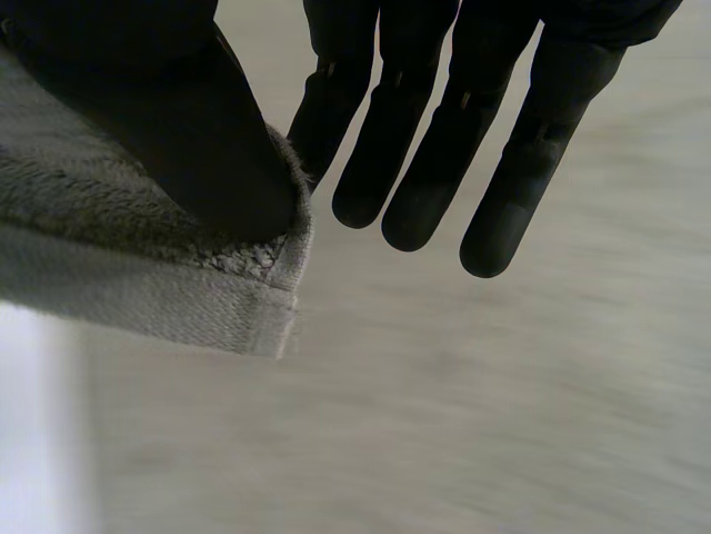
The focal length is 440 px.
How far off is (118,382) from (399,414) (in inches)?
11.60

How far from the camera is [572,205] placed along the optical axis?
20.02 inches

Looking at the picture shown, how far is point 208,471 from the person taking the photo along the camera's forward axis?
0.433m

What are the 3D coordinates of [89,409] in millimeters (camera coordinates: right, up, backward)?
(-270, -151, -447)

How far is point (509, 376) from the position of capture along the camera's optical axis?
45.8cm

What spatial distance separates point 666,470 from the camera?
435 mm

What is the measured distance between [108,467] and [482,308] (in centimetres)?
41.8

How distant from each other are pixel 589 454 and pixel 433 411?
0.531ft

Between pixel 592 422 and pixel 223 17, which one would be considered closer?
pixel 592 422

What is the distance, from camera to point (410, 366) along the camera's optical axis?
46.0 centimetres

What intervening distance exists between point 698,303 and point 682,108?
0.248 meters

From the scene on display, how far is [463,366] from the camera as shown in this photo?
1.510ft

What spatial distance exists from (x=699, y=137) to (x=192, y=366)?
65.4 centimetres

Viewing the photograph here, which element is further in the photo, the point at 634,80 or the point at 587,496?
the point at 634,80

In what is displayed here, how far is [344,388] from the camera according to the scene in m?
0.454

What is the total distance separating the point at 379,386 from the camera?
1.492ft

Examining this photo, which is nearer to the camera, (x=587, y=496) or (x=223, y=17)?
(x=587, y=496)

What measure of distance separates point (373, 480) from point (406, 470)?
0.110 ft

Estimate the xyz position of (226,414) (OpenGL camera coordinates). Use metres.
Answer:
(-0.129, -0.155, -0.447)

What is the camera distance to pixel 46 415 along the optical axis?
42.4 centimetres

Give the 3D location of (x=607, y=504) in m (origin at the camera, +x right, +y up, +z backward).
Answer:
(0.251, -0.237, -0.427)
